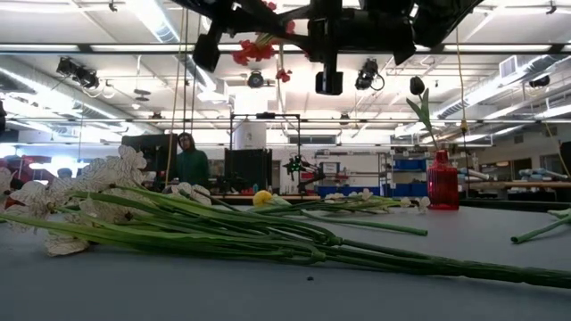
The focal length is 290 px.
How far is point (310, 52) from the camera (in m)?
0.423
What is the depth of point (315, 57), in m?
0.421
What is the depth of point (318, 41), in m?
0.388
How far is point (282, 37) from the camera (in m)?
0.386
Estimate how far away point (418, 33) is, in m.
0.438
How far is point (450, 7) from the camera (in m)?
0.397
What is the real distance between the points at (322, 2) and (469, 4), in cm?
20.8
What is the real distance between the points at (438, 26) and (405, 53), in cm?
5.4
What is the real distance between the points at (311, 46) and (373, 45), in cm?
9.4
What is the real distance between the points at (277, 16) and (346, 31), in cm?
9.5
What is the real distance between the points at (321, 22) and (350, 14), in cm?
7.6
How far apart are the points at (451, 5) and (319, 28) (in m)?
0.184
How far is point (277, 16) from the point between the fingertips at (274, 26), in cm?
1.3
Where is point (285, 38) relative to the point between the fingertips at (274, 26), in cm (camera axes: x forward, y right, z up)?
0.0, 1.4, -1.7
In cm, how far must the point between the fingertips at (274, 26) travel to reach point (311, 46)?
5.6
